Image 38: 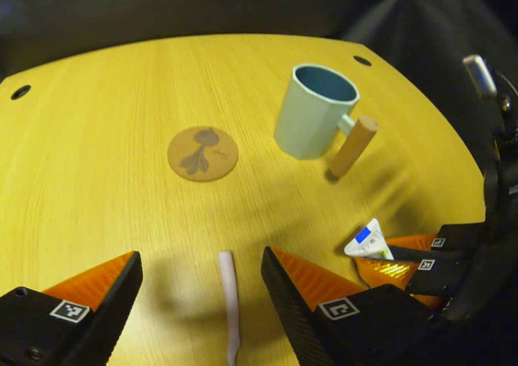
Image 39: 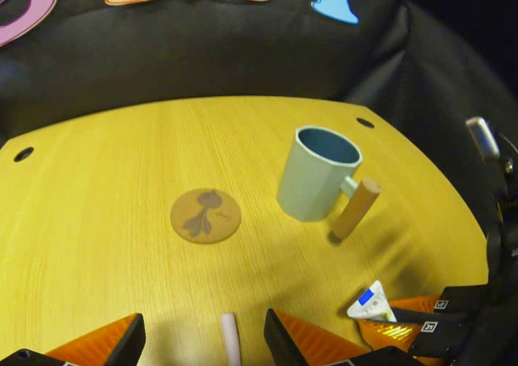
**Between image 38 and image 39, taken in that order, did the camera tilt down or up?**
Up

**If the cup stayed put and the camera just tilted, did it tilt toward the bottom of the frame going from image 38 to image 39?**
No

